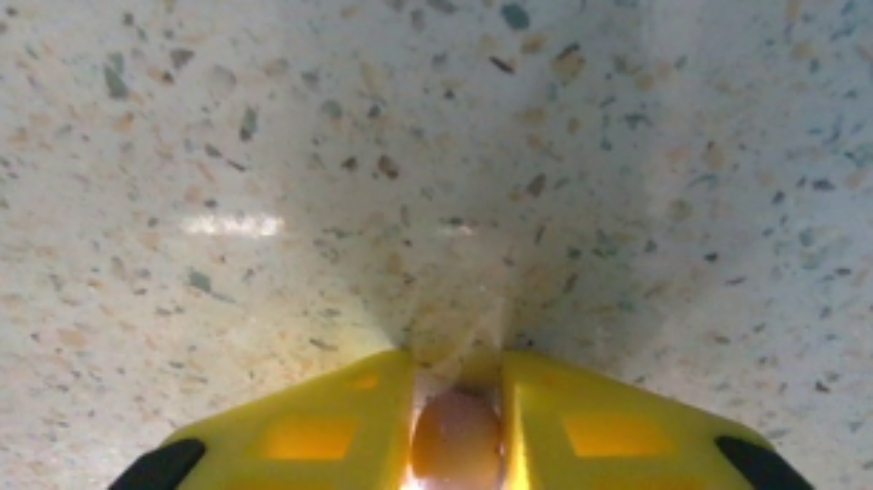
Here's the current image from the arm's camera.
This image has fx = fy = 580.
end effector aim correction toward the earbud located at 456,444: right: 0.0 cm / down: 0.5 cm
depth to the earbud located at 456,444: 8.9 cm
